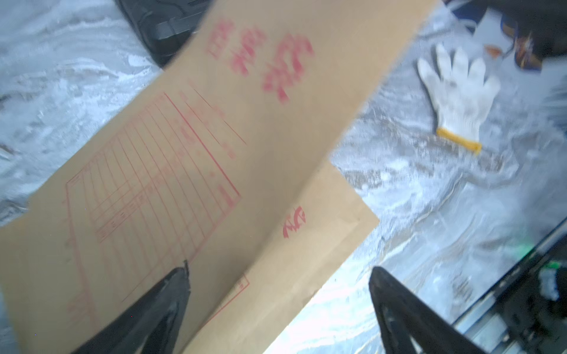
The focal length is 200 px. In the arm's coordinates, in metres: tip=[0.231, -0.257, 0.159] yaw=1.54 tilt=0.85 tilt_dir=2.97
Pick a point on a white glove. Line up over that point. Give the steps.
White glove: at (461, 96)
Going straight down, the gripper lands at: (259, 262)
Error right in the picture ≈ 0.349 m
Error up in the picture ≈ 0.247 m
Picture right, in the arm's axes = (cos(yaw), sin(yaw)) = (cos(1.54), sin(1.54)) = (0.031, 1.000)
Picture up, in the arm's axes = (-sin(yaw), cos(yaw)) = (-1.000, 0.031)
Move = error right × picture right + error up × picture up = 0.349 × (0.031, 1.000) + 0.247 × (-1.000, 0.031) = (-0.236, 0.357) m
Target = tip + move = (0.231, -0.257) + (-0.236, 0.357) = (-0.005, 0.100) m
Distance to move = √((-0.236)² + 0.357²) = 0.428 m
Lined up to begin with (within 0.02 m)? 0.428 ≥ 0.02, so no
